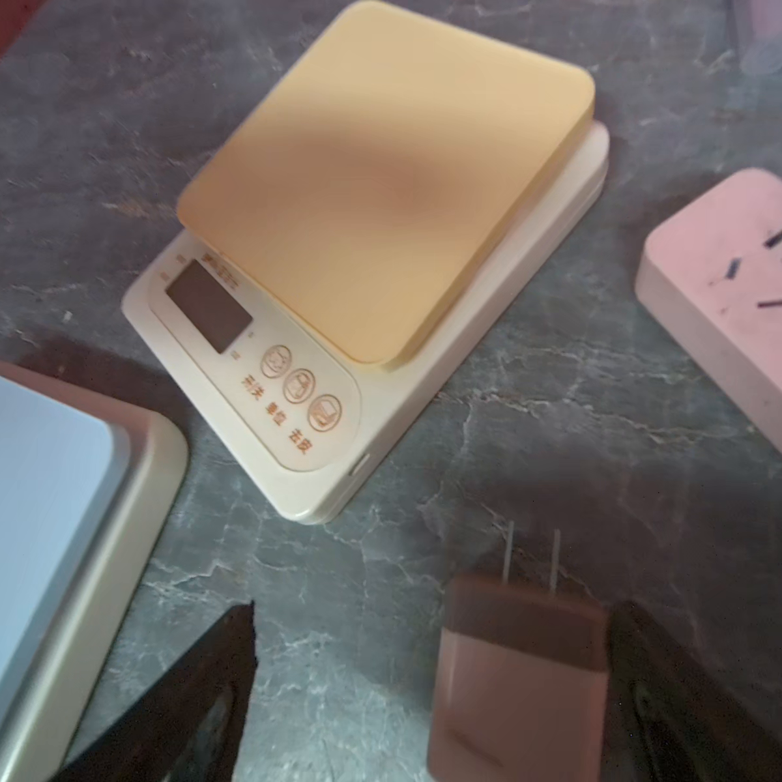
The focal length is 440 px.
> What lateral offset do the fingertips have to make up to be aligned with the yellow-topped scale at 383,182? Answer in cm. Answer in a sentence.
Lining my fingers up with the yellow-topped scale at 383,182 takes a sideways move of 1.7 centimeters left.
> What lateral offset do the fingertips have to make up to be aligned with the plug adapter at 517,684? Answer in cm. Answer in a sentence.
Lining my fingers up with the plug adapter at 517,684 takes a sideways move of 2.2 centimeters right.
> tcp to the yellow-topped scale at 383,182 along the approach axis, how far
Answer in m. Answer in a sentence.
Along the gripper's pointing direction, the yellow-topped scale at 383,182 lies ahead of the fingertips by 0.113 meters.
